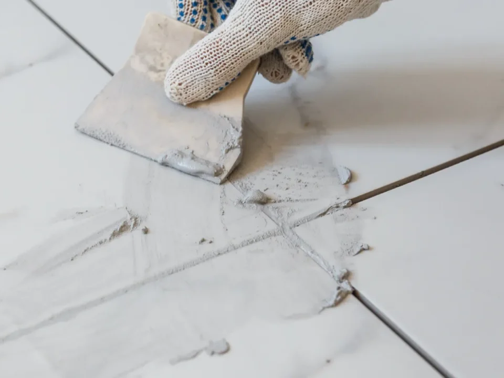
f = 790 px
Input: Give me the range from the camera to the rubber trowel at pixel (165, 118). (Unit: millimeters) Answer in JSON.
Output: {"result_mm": 452}
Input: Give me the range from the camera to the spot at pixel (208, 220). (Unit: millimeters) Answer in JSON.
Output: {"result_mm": 415}
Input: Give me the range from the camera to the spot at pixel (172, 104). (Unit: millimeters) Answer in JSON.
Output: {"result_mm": 456}
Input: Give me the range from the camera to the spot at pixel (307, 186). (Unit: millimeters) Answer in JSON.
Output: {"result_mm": 432}
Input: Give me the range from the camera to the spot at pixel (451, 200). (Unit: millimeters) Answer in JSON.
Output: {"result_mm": 420}
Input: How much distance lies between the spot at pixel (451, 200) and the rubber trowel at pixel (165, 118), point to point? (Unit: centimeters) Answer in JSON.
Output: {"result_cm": 16.3}
